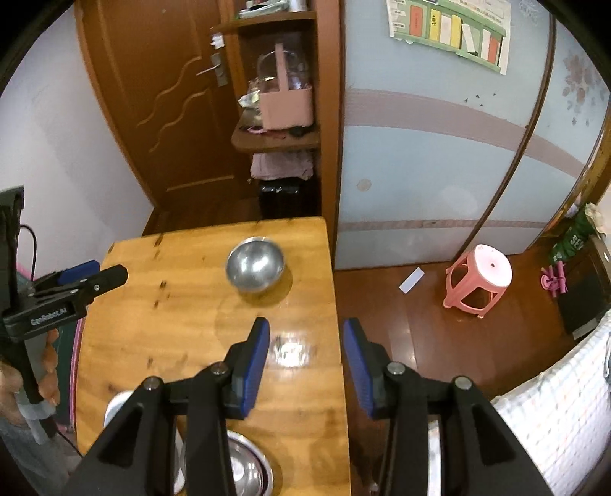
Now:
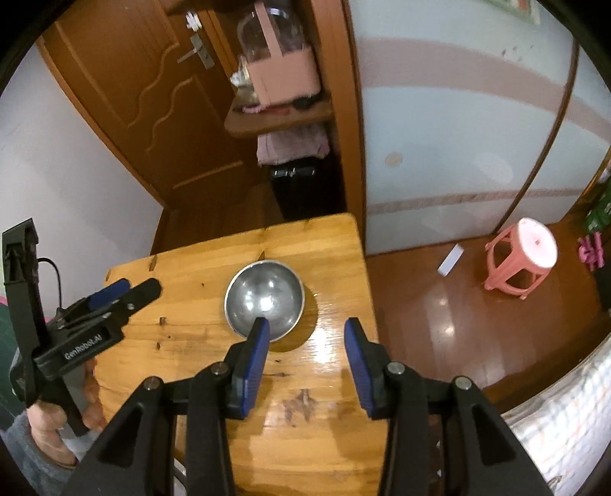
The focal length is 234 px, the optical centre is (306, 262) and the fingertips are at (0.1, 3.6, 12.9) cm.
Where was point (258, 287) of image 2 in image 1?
[252, 256]
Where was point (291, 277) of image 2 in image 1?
[277, 250]
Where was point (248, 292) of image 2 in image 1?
[244, 259]
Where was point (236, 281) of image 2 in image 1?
[235, 252]
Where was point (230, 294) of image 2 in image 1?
[229, 261]
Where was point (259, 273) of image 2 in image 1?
[253, 247]
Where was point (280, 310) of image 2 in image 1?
[266, 273]
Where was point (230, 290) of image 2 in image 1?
[229, 259]
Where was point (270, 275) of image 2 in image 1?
[261, 249]
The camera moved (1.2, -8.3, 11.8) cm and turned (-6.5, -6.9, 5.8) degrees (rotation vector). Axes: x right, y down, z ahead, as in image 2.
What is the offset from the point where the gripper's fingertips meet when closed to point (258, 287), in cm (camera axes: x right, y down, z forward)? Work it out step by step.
In image 1: (252, 256)
Lens distortion: small
Without the rotation = (252, 256) rotated by (6.5, 6.9, -5.8) degrees = (279, 234)
Disparity in y = 234 − 287 = -53 px
Pixels from centre = 234 − 262 = -28 px
Depth = (focal length × move down − pixels from centre × move ahead) ÷ disparity = (234 × (-8.3) − (-28) × 11.8) ÷ (-53) = (-1942.2 − (-330.4)) ÷ (-53) = -1611.8 ÷ (-53) = 30.4 cm
Right of the camera = (x − centre x) × depth ÷ focal length = (258 − 306) × 30.4 ÷ 234 = -6.2 cm
Down from the camera = (y − centre y) × depth ÷ focal length = (287 − 262) × 30.4 ÷ 234 = 3.2 cm
From the fingertips = (right, down, depth) − fingertips = (-6.2, 3.2, 30.4) − (0.1, 3.6, 12.9) = (-6.3, -0.4, 17.5) cm
If I closed now, would that point be between the fingertips? no
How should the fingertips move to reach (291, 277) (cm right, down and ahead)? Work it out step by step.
In image 1: (277, 250)
Lens distortion: small
Without the rotation = (277, 250) rotated by (6.5, 6.9, -5.8) degrees = (303, 225)
Disparity in y = 225 − 277 = -52 px
Pixels from centre = 225 − 262 = -37 px
Depth = (focal length × move down − pixels from centre × move ahead) ÷ disparity = (234 × (-8.3) − (-37) × 11.8) ÷ (-52) = (-1942.2 − (-436.6)) ÷ (-52) = -1505.6 ÷ (-52) = 29.0 cm
Right of the camera = (x − centre x) × depth ÷ focal length = (291 − 306) × 29.0 ÷ 234 = -1.9 cm
Down from the camera = (y − centre y) × depth ÷ focal length = (277 − 262) × 29.0 ÷ 234 = 1.9 cm
From the fingertips = (right, down, depth) − fingertips = (-1.9, 1.9, 29.0) − (0.1, 3.6, 12.9) = (-2.0, -1.7, 16.1) cm
If I closed now, would that point be between the fingertips? no
